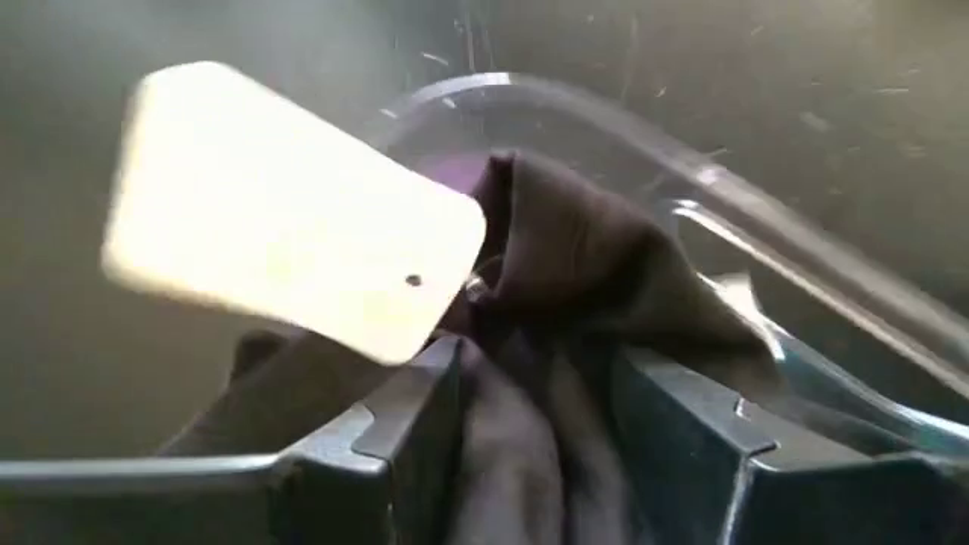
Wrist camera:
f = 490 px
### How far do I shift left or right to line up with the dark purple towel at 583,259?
Right 0.4 inches

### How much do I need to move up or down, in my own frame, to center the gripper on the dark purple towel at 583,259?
Up 0.8 inches

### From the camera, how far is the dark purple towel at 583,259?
4.2 inches

